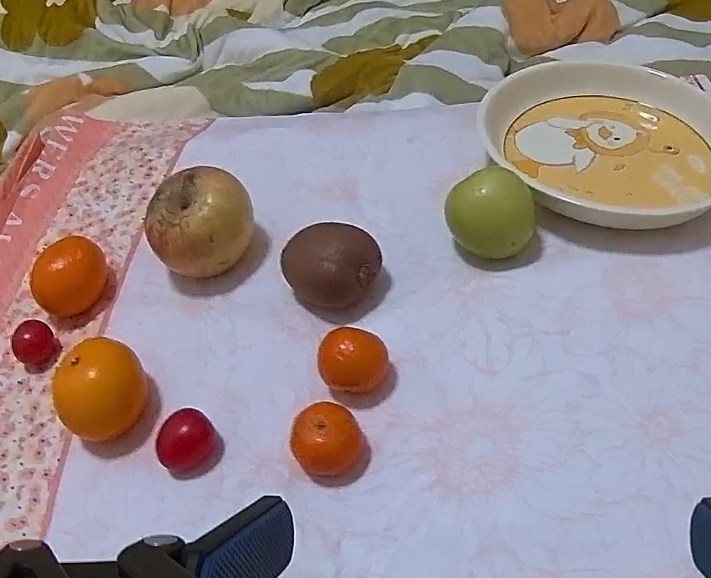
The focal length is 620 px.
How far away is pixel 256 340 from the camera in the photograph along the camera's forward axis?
0.372m

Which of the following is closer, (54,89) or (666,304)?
(666,304)

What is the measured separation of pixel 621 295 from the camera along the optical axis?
348mm

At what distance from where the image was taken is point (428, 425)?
0.314 metres

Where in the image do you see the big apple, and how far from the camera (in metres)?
[198,222], 0.376 metres

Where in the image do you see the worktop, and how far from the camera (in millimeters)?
(562,360), 325 millimeters

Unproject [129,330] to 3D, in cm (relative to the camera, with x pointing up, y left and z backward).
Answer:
(-2.4, 15.2, -39.7)

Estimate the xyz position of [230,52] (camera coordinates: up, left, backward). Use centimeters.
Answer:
(41.2, 23.2, -102.7)

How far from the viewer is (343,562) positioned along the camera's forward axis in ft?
0.892

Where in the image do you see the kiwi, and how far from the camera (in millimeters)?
(332, 264), 354 millimeters

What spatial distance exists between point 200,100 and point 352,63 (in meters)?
0.237

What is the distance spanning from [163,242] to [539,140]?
0.914 feet

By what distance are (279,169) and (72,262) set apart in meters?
0.175

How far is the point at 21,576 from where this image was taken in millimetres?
77

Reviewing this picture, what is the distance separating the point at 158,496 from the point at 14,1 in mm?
1245

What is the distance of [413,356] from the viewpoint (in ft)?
1.131

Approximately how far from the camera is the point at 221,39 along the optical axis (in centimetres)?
104.6

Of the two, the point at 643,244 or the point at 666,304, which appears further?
the point at 643,244

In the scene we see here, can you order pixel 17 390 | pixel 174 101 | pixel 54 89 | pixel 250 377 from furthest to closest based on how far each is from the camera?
pixel 54 89
pixel 174 101
pixel 17 390
pixel 250 377

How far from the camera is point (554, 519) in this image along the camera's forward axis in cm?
26.6

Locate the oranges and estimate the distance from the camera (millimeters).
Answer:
[99,389], 318 millimeters
